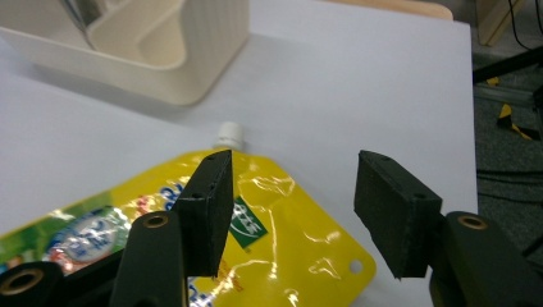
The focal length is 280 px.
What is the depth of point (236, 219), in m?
0.18
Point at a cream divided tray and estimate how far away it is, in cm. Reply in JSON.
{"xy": [167, 42], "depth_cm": 29.5}
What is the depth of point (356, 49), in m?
0.28
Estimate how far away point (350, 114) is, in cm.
23.3
